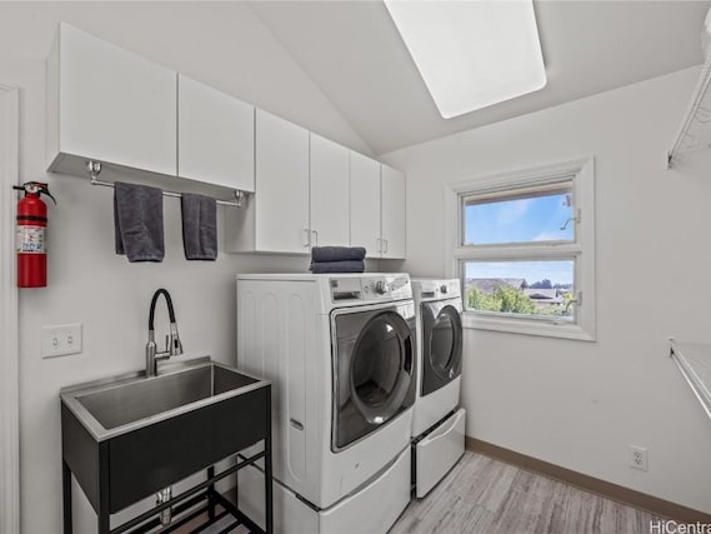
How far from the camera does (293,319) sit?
158 cm

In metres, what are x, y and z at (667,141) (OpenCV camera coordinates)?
(1.70, -0.68, 1.88)

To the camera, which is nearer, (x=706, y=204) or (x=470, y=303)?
(x=706, y=204)

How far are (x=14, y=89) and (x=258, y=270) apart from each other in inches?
53.1

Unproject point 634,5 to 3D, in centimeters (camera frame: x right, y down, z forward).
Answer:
(136, -127, 168)

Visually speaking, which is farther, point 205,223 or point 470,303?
point 470,303

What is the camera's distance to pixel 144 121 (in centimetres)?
140

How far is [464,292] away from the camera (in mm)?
2739

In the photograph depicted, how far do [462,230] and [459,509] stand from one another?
6.15ft

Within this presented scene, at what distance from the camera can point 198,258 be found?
5.27ft

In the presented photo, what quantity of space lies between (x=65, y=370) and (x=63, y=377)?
0.09 ft

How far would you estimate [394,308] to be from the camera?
1.77m

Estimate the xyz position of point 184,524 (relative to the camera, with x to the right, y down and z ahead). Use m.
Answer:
(-0.89, 1.34, 1.78)

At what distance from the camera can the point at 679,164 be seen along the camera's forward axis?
6.07ft

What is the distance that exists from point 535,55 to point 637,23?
1.51 feet

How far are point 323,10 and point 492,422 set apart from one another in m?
2.97

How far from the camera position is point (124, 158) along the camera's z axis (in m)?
1.34

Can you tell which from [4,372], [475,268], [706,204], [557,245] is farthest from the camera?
[475,268]

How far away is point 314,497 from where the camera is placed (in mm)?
1496

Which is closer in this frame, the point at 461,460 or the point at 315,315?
the point at 315,315

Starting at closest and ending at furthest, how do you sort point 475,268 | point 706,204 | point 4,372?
point 4,372 < point 706,204 < point 475,268

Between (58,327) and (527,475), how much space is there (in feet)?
9.16

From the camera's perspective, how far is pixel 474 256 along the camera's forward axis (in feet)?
8.63
